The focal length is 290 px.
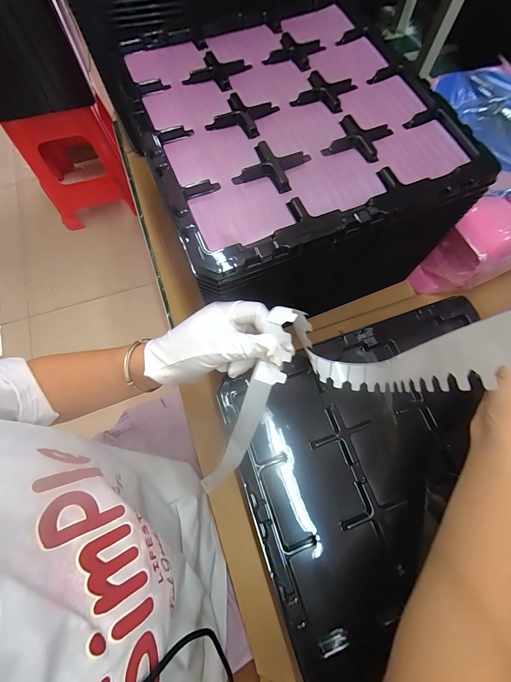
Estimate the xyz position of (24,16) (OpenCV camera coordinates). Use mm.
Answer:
(-644, -905, 802)

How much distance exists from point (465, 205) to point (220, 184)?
10.95 inches

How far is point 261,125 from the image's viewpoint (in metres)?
0.33

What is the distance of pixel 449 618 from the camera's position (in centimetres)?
21.6

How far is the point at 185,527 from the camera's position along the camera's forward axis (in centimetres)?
43.4

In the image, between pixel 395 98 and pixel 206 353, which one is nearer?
pixel 206 353

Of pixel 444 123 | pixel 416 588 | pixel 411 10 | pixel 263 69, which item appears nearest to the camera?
pixel 416 588

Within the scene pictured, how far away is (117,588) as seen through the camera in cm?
22.8

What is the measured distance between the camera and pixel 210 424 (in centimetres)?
41.2

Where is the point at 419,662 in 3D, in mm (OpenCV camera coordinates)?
(118, 230, 211)

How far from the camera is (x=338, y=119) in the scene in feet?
1.07

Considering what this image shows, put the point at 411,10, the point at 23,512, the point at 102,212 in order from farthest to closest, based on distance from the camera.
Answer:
the point at 102,212, the point at 411,10, the point at 23,512

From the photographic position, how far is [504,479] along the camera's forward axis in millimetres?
232

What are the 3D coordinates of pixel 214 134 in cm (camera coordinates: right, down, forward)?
(-4.6, -23.3, 32.4)

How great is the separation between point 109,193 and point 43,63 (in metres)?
0.45

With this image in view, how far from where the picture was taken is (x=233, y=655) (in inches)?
17.22

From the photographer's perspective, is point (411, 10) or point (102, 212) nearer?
point (411, 10)

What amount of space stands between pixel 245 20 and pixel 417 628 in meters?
0.68

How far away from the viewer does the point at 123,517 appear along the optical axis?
27.0cm

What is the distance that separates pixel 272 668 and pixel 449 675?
0.24 meters

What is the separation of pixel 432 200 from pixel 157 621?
455 mm

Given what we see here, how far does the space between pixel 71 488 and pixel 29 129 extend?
1.25 metres

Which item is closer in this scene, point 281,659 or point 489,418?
point 489,418
